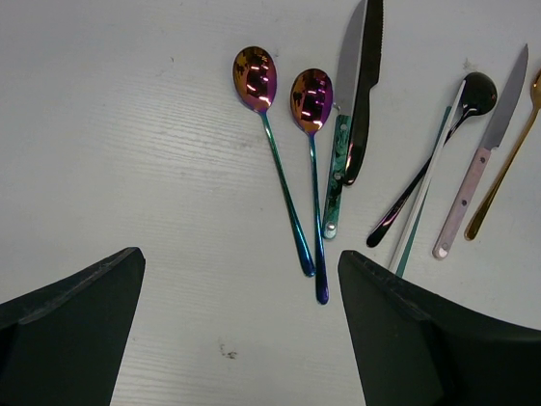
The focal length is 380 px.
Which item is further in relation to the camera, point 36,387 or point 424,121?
point 424,121

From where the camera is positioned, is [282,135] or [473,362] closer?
[473,362]

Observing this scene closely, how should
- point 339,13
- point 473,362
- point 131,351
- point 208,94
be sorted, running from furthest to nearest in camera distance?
point 339,13 > point 208,94 > point 131,351 > point 473,362

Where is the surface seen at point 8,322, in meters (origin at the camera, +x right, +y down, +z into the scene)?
(-0.053, 0.024, 0.073)

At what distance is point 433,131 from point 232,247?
0.219 m

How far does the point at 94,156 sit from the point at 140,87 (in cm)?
7.3

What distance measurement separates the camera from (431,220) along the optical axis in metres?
0.357

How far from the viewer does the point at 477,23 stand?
38.4 cm

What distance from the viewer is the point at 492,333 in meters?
0.069

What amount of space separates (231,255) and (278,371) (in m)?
0.109

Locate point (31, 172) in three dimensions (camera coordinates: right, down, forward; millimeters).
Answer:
(-203, -26, 310)

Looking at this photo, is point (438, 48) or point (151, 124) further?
point (438, 48)

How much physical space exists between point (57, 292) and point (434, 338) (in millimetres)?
89

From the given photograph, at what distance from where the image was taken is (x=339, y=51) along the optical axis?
0.360 meters

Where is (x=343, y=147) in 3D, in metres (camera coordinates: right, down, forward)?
(0.066, -0.050, 0.345)

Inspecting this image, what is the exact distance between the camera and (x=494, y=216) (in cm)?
36.7

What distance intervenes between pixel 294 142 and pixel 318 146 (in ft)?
0.074

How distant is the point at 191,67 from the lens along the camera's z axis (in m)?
0.338

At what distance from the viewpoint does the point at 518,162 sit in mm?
376

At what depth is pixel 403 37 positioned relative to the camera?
0.371m

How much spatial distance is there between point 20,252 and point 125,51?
195 millimetres

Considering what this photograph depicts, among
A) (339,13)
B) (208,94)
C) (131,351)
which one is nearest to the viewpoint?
(131,351)

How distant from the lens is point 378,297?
105mm
